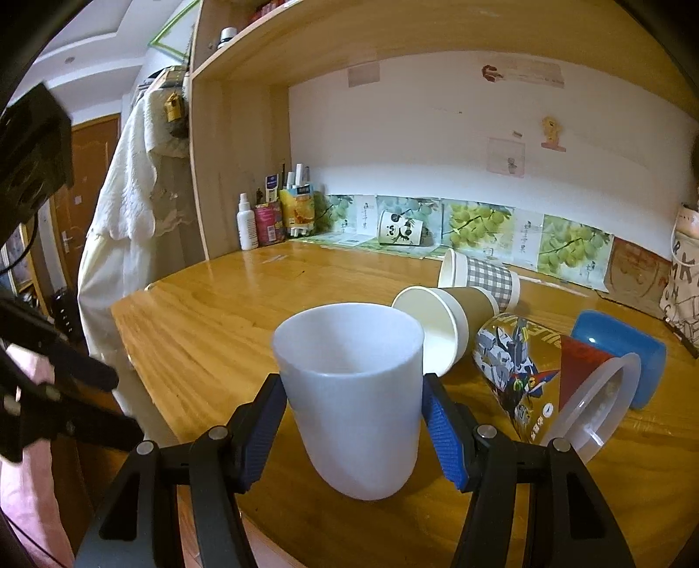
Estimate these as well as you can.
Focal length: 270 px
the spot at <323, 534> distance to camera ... 0.10 metres
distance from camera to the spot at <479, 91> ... 0.34 metres
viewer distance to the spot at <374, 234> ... 0.61 metres
